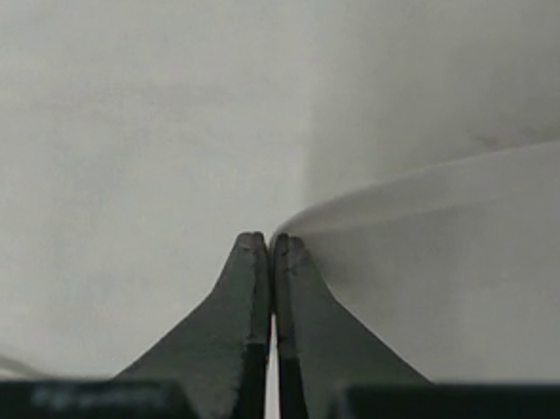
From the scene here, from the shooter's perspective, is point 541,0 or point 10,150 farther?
point 10,150

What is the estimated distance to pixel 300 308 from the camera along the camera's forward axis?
10.6cm

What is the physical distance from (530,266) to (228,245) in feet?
0.251

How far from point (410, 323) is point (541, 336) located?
30 mm

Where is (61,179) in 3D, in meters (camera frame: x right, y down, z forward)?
(-0.064, -0.009, 0.218)

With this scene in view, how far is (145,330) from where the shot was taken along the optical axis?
214 mm

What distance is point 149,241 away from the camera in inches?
8.24

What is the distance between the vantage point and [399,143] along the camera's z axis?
0.177 meters

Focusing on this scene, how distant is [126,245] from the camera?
212 millimetres

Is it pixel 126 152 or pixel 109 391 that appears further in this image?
pixel 126 152

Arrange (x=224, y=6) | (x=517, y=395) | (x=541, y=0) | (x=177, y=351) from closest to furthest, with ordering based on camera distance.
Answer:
(x=517, y=395), (x=177, y=351), (x=541, y=0), (x=224, y=6)

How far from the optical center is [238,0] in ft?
0.619

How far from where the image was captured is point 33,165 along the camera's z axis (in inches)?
8.73

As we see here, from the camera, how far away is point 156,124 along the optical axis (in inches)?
7.99

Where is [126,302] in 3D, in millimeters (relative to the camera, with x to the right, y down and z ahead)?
(-44, 26, 215)

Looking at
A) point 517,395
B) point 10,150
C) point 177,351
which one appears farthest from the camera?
point 10,150

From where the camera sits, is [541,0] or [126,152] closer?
[541,0]

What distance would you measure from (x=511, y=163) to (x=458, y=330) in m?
0.042

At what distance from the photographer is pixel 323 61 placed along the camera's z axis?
0.182m

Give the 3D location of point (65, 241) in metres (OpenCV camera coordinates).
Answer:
(-0.063, 0.009, 0.221)

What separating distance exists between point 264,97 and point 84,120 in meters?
0.057

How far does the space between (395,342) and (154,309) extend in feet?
0.226

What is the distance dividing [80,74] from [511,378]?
0.459ft
